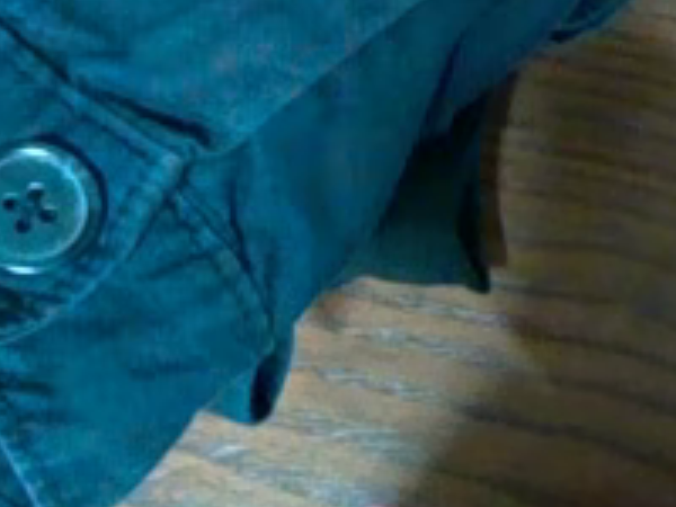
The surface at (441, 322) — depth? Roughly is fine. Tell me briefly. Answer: I'd estimate 10 inches.
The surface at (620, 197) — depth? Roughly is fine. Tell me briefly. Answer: I'd estimate 10 inches.
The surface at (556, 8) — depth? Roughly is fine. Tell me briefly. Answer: I'd estimate 7 inches.
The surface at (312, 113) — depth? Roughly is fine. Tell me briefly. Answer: I'd estimate 7 inches.
